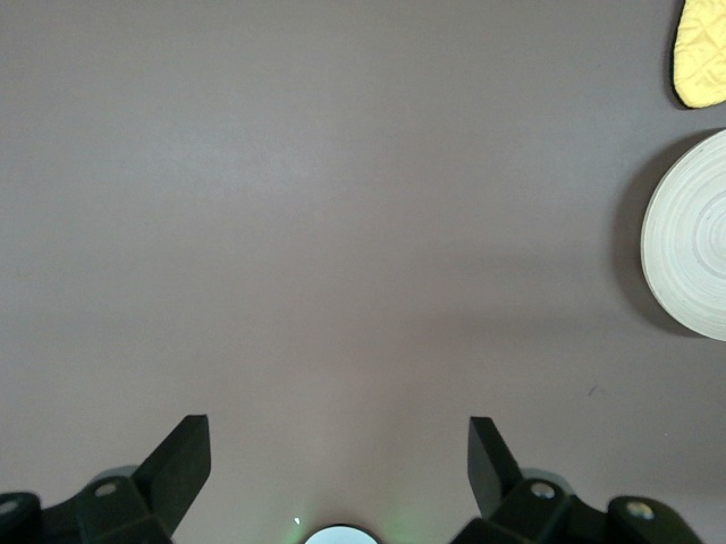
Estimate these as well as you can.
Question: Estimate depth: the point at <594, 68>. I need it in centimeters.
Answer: The point at <594, 68> is at a depth of 59.3 cm.

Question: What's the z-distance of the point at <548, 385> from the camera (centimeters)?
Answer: From the lens, the point at <548, 385> is about 67.3 cm away.

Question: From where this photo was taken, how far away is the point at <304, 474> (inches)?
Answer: In camera coordinates, the point at <304, 474> has a depth of 28.1 in.

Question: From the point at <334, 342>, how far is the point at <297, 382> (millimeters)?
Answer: Measured in 3D, the distance from the point at <334, 342> to the point at <297, 382> is 88 mm.

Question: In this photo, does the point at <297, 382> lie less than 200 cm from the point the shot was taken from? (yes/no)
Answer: yes

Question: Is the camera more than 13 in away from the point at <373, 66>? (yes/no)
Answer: yes

